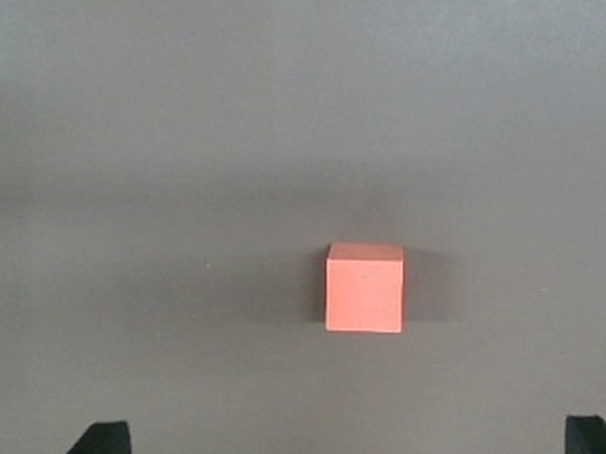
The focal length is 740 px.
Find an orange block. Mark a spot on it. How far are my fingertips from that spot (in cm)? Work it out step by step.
Where the fingertips would meet: at (349, 432), depth ≈ 16.4 cm
Orange block: at (361, 270), depth ≈ 59.3 cm
Ahead = object depth − fingertip depth = 59.3 − 16.4 = 42.9 cm
Right of the fingertips ≈ -1.8 cm
Down from the fingertips ≈ 2.6 cm
Straight-line distance = √(ahead² + right² + down²) = √(42.9² + (-1.8)² + 2.6²) = 43.0 cm
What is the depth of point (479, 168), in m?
0.641
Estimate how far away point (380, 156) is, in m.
0.639
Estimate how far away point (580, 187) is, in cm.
64.3
